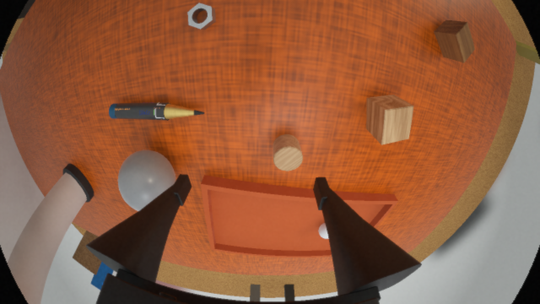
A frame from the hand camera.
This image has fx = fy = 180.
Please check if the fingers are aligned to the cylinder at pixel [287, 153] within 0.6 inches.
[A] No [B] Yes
[A]

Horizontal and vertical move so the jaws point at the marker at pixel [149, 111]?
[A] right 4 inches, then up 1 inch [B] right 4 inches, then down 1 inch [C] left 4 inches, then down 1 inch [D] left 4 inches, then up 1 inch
[D]

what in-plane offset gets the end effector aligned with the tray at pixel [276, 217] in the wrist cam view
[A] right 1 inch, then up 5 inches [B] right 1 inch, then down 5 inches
[B]

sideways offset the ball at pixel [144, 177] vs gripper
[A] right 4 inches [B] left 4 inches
[B]

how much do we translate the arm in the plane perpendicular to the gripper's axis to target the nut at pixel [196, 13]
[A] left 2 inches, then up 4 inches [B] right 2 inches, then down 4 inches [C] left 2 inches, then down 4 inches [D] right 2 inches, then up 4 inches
[A]

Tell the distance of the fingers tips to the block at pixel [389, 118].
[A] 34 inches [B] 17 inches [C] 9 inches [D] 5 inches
[D]

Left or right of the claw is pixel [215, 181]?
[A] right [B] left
[B]

